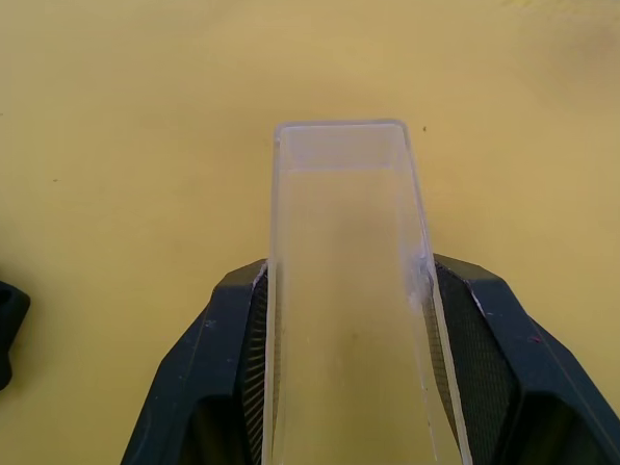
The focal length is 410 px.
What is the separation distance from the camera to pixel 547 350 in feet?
0.205

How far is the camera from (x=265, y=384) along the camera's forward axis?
0.072 metres

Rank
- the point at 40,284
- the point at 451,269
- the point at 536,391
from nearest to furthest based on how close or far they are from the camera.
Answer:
the point at 536,391 < the point at 451,269 < the point at 40,284

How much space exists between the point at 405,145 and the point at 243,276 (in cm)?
6.0

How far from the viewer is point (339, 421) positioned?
0.248ft

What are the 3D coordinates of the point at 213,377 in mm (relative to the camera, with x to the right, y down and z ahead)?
(-14, 21, 60)

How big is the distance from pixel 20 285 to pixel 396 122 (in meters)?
0.115

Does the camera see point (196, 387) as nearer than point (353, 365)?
Yes

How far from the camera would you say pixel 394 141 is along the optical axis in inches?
4.35

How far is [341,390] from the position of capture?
82 mm

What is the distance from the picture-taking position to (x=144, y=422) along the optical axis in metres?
0.057

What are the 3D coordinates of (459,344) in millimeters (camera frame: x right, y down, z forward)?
(27, 21, 75)

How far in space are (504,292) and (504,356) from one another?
0.014 m

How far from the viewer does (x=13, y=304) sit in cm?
10.6

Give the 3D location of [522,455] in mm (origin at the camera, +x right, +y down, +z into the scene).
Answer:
(33, 34, 62)

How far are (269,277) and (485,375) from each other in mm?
44

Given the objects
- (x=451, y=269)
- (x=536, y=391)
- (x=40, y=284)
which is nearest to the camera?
(x=536, y=391)

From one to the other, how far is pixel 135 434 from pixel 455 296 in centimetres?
5.8

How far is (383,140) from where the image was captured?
0.360ft

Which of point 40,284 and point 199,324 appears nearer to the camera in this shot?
point 199,324

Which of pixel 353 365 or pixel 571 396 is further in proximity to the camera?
pixel 353 365

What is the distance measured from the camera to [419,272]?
3.46 inches

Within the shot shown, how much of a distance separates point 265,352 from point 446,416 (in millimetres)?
38
